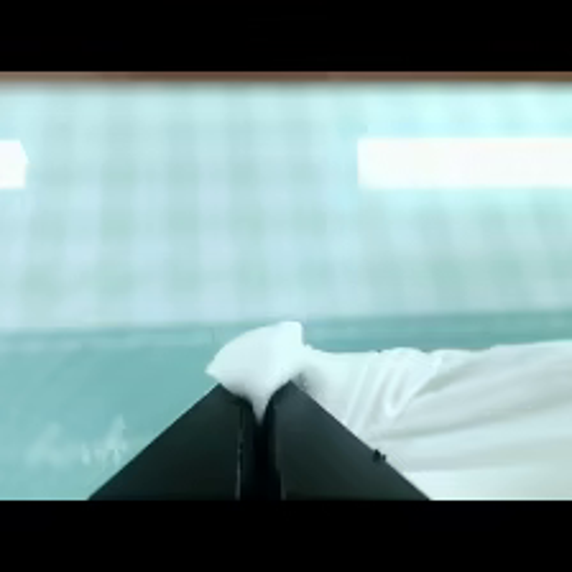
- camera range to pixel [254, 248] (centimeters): 70.8
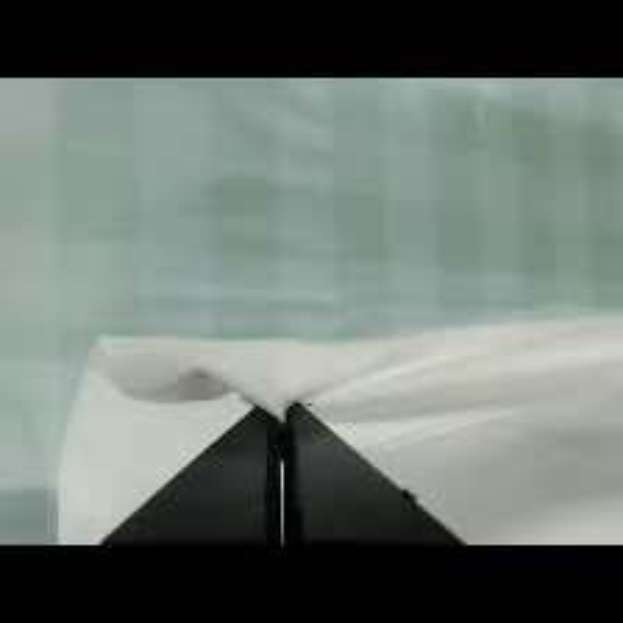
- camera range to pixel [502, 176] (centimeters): 46.5
